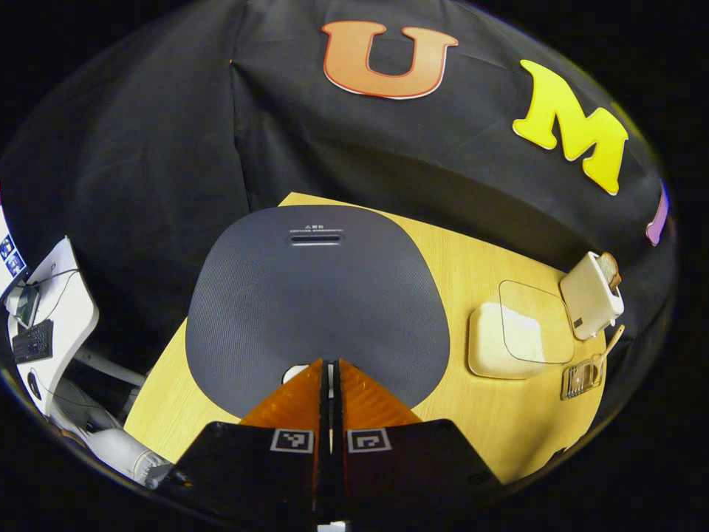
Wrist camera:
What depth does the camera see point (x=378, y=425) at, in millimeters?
About 73 mm from the camera.
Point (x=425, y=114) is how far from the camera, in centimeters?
The depth is 38.5 cm.
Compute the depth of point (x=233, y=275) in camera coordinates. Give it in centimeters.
It's about 16.8 cm away.
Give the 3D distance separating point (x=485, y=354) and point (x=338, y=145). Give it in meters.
About 0.571 m, straight-line.
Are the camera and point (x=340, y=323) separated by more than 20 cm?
No
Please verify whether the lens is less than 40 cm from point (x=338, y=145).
No
